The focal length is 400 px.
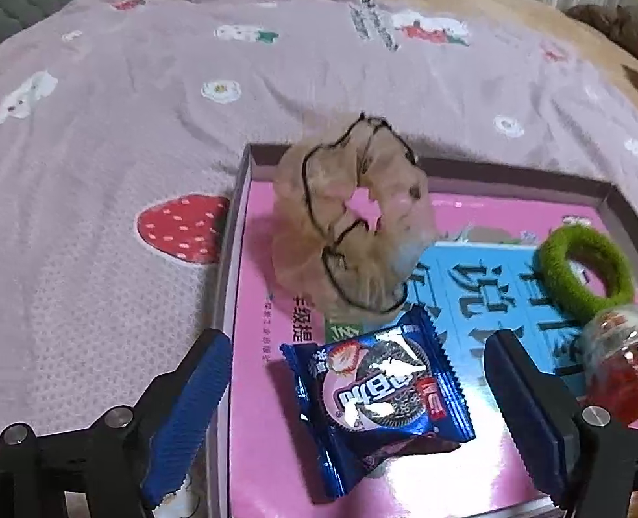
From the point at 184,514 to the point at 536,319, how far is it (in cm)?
21.8

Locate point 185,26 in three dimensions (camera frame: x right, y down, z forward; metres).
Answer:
(-0.175, -0.285, 0.422)

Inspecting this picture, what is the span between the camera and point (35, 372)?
0.16 meters

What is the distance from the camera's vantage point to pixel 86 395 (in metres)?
0.16

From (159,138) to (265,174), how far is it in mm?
97

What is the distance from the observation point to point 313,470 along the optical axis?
15.8 cm

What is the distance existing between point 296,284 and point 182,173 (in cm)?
12.9

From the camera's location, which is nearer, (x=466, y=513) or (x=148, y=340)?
(x=466, y=513)

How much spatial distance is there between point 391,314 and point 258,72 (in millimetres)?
279

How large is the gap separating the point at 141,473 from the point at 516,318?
21.5 cm

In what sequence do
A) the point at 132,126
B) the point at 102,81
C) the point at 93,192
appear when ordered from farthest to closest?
1. the point at 102,81
2. the point at 132,126
3. the point at 93,192

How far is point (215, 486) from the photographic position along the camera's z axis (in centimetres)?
13.0

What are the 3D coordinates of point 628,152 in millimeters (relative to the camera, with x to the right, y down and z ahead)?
(373, -124, 367)

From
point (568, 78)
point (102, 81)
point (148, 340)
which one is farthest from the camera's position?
point (568, 78)

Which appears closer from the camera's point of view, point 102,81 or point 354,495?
point 354,495

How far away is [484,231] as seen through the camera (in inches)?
10.21

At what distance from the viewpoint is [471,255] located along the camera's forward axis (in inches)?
9.62

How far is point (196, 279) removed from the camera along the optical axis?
0.22 metres

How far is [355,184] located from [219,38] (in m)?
0.32

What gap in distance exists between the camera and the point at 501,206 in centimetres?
27.7

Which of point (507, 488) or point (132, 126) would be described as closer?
point (507, 488)

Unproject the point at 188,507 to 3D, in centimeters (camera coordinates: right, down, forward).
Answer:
(-5.8, 10.7, 14.2)

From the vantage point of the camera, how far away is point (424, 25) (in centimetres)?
54.1
